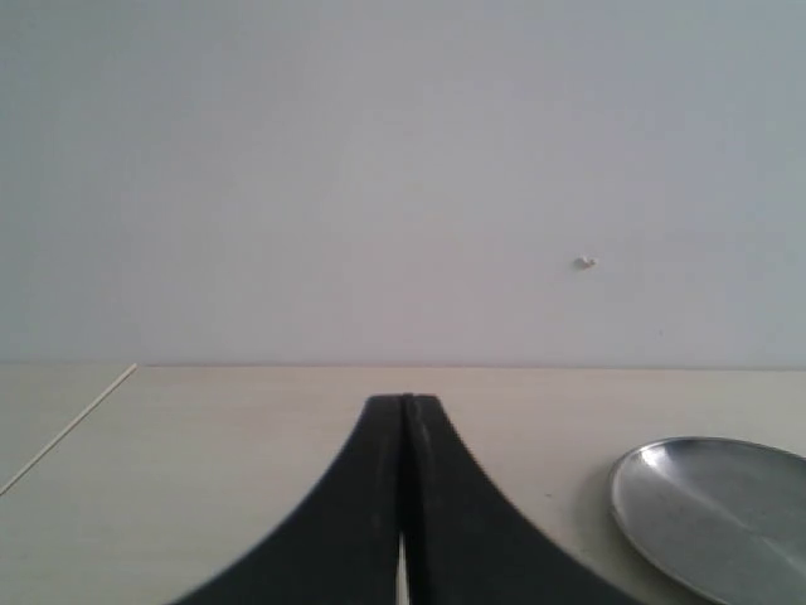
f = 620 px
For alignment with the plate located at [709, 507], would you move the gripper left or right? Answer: Right.
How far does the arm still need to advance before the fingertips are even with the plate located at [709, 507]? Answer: 26.5 cm.
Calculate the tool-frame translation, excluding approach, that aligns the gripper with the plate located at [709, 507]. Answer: Right by 22.2 cm, down by 24.5 cm.
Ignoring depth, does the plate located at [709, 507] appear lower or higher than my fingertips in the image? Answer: Lower.
